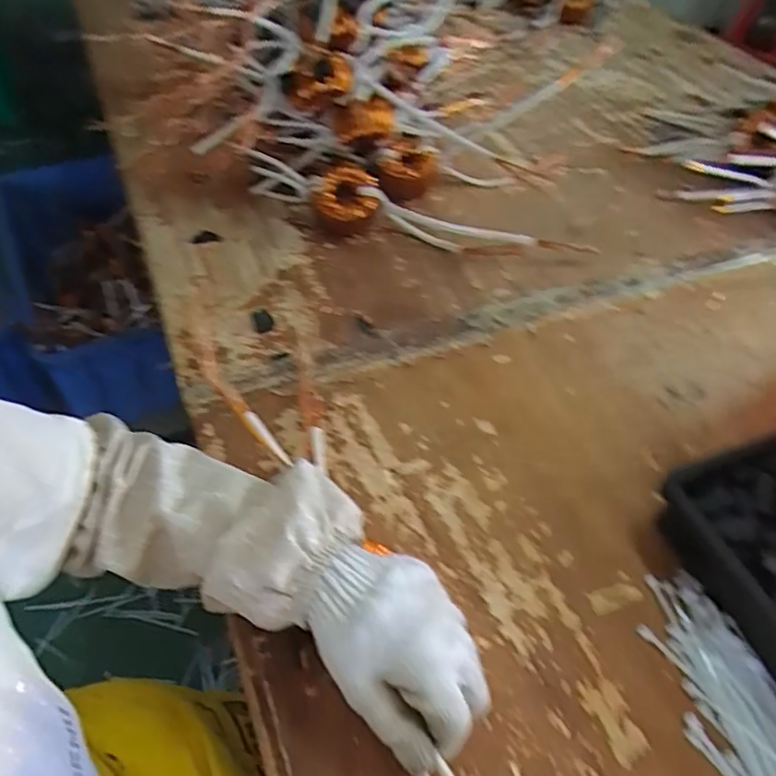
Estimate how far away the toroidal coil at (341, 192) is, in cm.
71.0
